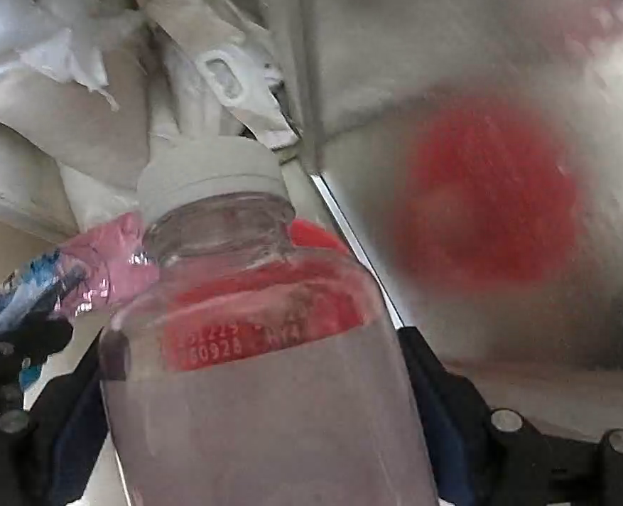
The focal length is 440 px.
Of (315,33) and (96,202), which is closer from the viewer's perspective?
(315,33)

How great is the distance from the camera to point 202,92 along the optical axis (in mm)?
474

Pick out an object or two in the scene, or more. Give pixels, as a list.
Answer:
- white cap (212, 175)
- clear bottle (273, 374)

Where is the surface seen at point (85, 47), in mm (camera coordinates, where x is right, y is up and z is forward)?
(-192, 177, 303)

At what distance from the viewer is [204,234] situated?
0.346 ft

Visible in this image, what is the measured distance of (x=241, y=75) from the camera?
44.9 cm

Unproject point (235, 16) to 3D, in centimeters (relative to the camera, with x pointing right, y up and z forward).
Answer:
(-7.1, 23.5, 37.7)

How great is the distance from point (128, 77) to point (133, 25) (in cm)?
8.2

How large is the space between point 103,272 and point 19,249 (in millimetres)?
411

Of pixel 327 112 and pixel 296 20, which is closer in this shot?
pixel 296 20

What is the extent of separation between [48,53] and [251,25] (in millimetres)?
187

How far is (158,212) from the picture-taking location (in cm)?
10.7

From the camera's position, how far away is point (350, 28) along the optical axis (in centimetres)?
23.5

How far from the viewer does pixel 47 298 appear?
0.515 ft

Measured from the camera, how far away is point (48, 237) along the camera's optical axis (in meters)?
0.474

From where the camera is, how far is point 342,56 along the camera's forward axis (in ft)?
0.924

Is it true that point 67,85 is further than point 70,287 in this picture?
Yes

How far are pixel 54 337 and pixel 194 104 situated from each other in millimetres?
402
